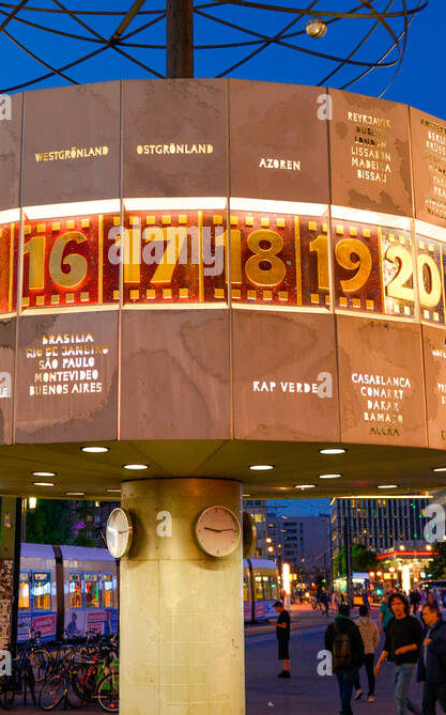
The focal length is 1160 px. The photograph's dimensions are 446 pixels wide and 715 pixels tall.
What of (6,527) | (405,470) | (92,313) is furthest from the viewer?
(6,527)

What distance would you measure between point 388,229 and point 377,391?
192 cm

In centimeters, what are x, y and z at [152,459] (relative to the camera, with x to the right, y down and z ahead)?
(-80, 115, 1323)

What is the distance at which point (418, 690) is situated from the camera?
29949 millimetres

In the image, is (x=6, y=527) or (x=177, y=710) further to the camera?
(x=6, y=527)

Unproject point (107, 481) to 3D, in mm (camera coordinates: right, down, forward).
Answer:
(-1693, 1810, 17008)

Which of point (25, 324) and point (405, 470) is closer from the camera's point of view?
point (25, 324)

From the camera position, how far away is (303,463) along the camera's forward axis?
14.5 m

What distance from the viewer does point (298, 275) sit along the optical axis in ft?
41.2

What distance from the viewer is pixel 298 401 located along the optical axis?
1224cm

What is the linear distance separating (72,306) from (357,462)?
4.45m

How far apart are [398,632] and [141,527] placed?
23.9ft

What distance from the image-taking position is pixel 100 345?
478 inches

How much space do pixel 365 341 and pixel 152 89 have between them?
3.60m

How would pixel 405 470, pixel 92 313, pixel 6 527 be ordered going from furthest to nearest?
pixel 6 527
pixel 405 470
pixel 92 313

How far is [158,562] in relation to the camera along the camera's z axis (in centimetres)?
1375

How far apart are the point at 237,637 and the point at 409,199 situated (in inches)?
219

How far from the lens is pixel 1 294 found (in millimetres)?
12602

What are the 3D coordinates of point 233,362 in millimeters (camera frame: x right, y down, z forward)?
(109, 52, 12110)

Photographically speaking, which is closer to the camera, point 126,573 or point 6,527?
point 126,573

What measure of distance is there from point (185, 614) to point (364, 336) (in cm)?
386

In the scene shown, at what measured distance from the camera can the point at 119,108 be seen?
1248 cm

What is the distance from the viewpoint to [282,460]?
13995 millimetres
